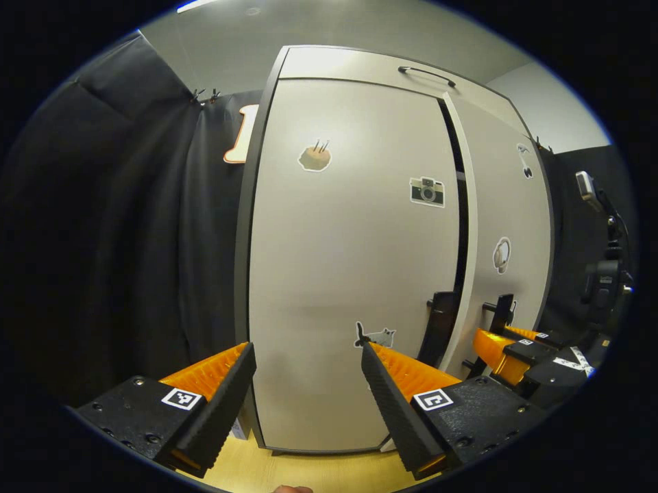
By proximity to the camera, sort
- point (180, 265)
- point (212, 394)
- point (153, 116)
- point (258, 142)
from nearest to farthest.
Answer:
point (212, 394) → point (258, 142) → point (153, 116) → point (180, 265)

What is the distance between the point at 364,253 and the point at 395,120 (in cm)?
20.3

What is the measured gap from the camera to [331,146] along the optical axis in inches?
9.14

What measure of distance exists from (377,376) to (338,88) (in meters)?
0.361

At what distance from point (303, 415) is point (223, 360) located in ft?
0.852

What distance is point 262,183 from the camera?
0.228 m

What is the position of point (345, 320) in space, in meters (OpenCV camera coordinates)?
(0.020, 0.096, 0.237)

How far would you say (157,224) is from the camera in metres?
0.518

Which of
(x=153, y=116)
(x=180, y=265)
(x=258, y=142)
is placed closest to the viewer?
(x=258, y=142)

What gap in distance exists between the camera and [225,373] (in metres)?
0.092

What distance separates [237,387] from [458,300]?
8.82 inches

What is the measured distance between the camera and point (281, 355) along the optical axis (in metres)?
0.234

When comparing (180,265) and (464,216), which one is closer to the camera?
(464,216)

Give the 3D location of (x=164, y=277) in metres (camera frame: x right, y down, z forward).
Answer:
(-0.522, 0.112, 0.552)

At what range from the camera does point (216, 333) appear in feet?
2.101

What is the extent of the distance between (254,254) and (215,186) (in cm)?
55.8

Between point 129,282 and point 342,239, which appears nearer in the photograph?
point 342,239

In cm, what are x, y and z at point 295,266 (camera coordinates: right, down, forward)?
(-3.6, 2.4, 23.3)

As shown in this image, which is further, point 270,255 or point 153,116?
point 153,116

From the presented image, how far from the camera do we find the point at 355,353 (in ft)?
0.783

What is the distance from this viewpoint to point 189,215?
632mm

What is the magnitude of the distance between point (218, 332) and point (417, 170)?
0.775 m

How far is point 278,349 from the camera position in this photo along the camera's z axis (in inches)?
9.21
